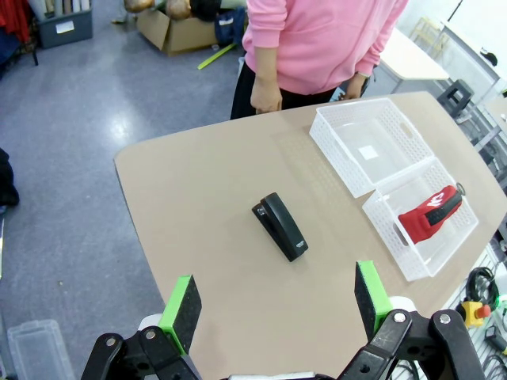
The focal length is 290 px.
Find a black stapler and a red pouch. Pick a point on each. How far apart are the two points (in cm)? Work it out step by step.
Black stapler: at (279, 226), depth ≈ 46.8 cm
Red pouch: at (429, 214), depth ≈ 50.8 cm
Offset across the image ≈ 31.4 cm
Depth offset = 50.8 - 46.8 = 4.0 cm
Straight-line distance = sqrt(offset across the image^2 + depth offset^2) = sqrt(31.4^2 + 4.0^2) = 31.7 cm
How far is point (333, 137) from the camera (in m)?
0.585
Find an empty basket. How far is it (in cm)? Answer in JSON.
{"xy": [337, 154], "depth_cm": 59.7}
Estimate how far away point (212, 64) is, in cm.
213.9
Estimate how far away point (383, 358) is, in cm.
6.8
